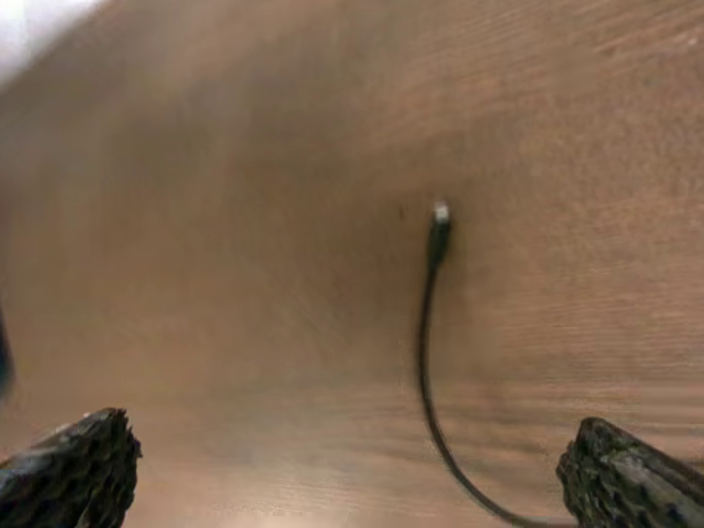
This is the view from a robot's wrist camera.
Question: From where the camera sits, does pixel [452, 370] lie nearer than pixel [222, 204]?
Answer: Yep

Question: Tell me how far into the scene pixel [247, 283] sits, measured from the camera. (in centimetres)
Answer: 30.7 cm

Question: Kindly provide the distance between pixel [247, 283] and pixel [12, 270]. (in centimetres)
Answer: 35.7 cm

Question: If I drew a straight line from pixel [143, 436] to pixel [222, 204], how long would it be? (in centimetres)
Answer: 18.1 cm

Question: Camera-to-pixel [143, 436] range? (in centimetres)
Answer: 35.0 cm

